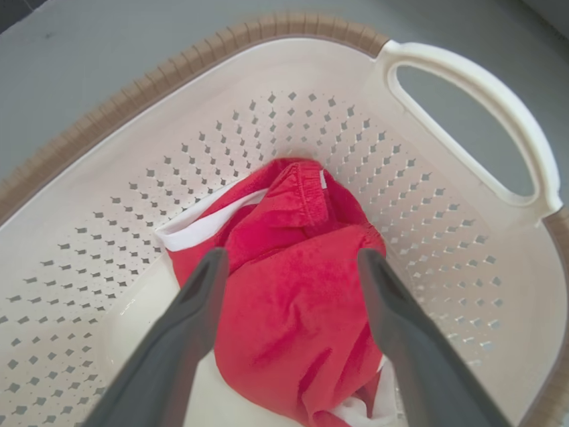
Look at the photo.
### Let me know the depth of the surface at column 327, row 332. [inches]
8.0 inches

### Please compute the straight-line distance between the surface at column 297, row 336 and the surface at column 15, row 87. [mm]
360 millimeters

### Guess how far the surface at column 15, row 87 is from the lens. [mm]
323 millimeters

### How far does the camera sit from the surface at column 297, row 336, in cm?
20.8 centimeters

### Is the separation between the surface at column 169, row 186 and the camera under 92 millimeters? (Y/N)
N

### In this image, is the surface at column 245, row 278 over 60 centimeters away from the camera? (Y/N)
N

